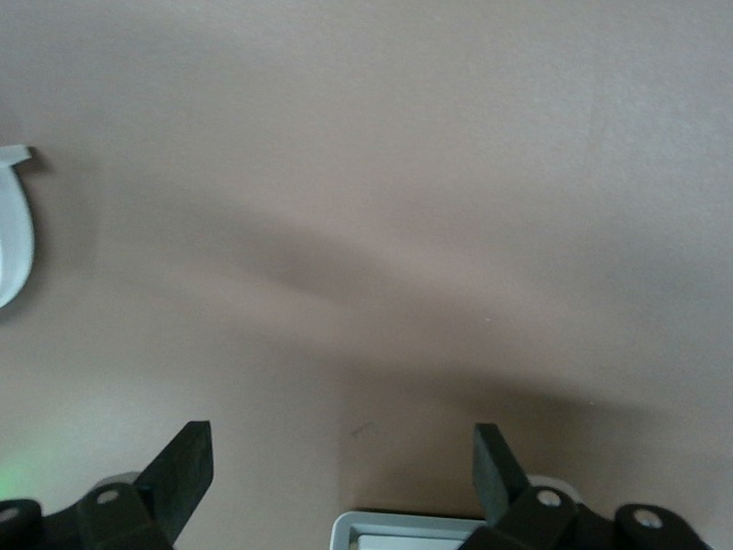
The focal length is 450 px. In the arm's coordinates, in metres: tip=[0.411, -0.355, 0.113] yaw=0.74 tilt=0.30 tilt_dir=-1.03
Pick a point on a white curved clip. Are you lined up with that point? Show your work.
White curved clip: at (16, 224)
Spot straight below the gripper: (364, 308)
Gap right in the image ≈ -0.202 m
Gap up in the image ≈ 0.057 m
Image right, in the arm's axes = (cos(yaw), sin(yaw)) = (cos(0.74), sin(0.74)) = (0.738, 0.674)
Image up, in the arm's axes = (-sin(yaw), cos(yaw)) = (-0.674, 0.738)
Move = gap right × image right + gap up × image up = -0.202 × (0.738, 0.674) + 0.057 × (-0.674, 0.738) = (-0.187, -0.094) m
New position = tip + move = (0.411, -0.355) + (-0.187, -0.094) = (0.224, -0.449) m
Length of the move = √((-0.187)² + (-0.094)²) = 0.209 m
Lined up (within 0.02 m)? 0.209 ≥ 0.02, so no
